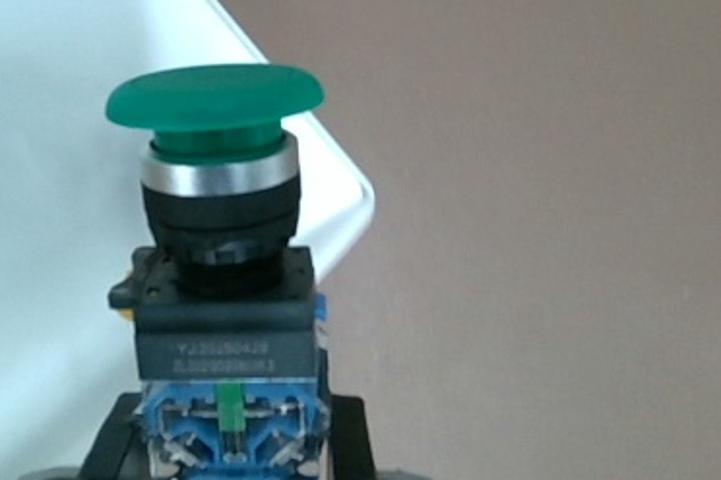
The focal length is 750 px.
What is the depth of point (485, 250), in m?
0.39
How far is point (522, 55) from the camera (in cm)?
39.8
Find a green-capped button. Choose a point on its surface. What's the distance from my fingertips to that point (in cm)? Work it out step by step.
Where the fingertips would meet: at (244, 442), depth ~ 16.4 cm
Green-capped button: at (218, 113), depth ~ 12.0 cm
Ahead = object depth - fingertip depth = 12.0 - 16.4 = -4.4 cm
Right of the fingertips ~ -0.1 cm
Down from the fingertips ~ -6.9 cm
Distance = sqrt(ahead**2 + right**2 + down**2) = sqrt((-4.4)**2 + (-0.1)**2 + (-6.9)**2) = 8.2 cm
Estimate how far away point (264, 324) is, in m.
0.13
